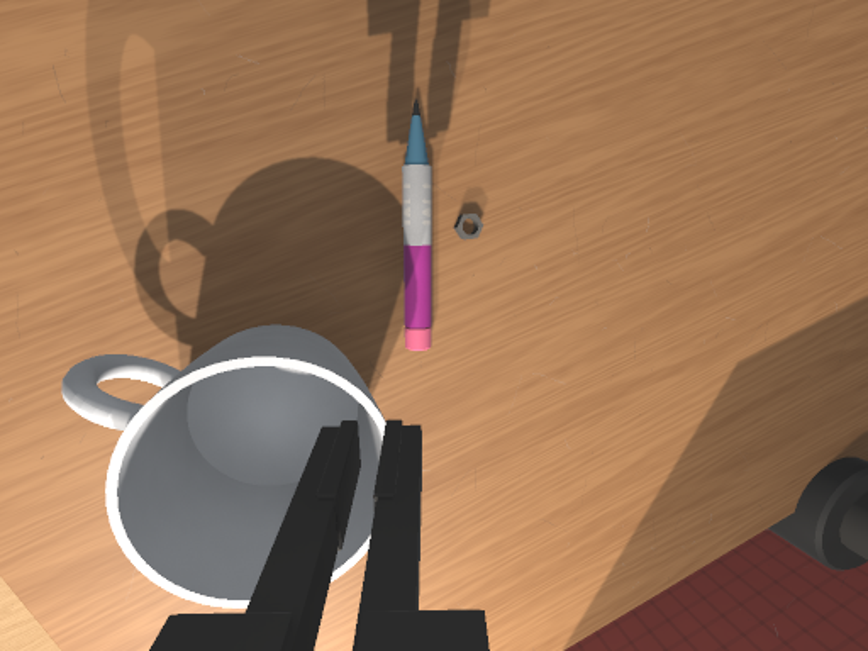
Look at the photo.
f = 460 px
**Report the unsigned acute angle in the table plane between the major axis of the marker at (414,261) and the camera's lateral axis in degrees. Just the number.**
90

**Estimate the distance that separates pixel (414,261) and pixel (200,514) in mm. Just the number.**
149

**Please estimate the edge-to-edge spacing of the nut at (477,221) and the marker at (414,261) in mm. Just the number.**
14

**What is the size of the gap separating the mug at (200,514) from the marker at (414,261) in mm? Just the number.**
29

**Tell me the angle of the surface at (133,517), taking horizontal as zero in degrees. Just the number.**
89

